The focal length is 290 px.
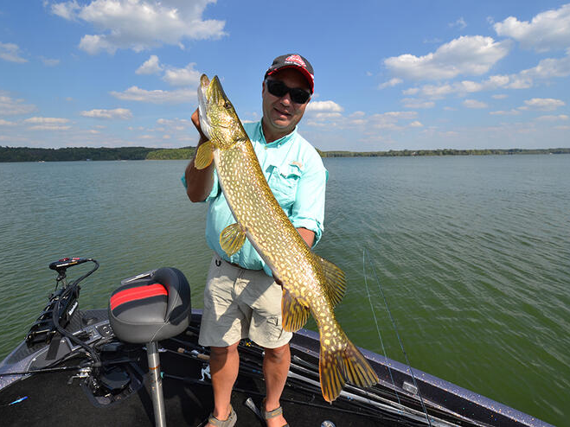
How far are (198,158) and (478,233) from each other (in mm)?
12951

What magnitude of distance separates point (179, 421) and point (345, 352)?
173cm

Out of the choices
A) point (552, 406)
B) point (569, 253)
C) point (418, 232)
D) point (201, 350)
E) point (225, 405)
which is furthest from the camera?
point (418, 232)

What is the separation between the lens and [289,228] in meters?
2.11

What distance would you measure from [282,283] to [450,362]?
212 inches

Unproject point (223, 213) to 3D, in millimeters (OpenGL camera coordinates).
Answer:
(-495, -3, -2337)

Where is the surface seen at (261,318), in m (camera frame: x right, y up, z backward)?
(-0.19, -0.87, -2.40)

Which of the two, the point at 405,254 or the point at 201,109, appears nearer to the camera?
the point at 201,109

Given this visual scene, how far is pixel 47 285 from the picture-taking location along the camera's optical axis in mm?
8172

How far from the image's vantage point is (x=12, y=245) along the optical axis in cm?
1076

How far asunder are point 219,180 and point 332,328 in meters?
1.36

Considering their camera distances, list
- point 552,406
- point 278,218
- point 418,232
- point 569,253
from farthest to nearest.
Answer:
point 418,232, point 569,253, point 552,406, point 278,218

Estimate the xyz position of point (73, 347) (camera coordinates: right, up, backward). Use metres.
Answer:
(-2.31, -1.46, -3.16)

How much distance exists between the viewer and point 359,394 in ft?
9.42

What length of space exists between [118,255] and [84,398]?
858 centimetres

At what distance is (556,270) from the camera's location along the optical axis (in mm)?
8656

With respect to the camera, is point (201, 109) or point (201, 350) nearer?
point (201, 109)

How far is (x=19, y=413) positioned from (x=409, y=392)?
359 centimetres

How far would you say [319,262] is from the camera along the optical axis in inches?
86.5

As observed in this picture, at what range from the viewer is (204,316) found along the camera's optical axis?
8.10 feet

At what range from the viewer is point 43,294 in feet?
25.3

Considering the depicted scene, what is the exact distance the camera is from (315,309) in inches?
82.4

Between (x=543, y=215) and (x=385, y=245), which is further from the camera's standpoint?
(x=543, y=215)
